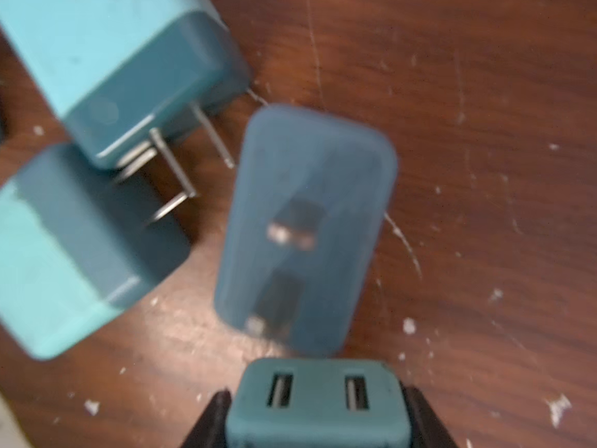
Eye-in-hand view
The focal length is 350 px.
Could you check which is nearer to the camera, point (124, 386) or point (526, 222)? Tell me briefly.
Going with point (526, 222).
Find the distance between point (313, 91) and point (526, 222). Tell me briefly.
Around 0.071 metres, point to point.
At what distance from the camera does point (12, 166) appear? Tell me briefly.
It's 0.108 metres away.
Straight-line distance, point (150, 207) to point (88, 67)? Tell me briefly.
Somewhere around 0.037 metres.
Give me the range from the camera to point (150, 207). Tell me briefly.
0.097 metres or so.
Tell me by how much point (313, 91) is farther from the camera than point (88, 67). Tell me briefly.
Point (313, 91) sits 0.025 metres further back.
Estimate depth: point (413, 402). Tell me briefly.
Roughly 0.074 metres from the viewpoint.
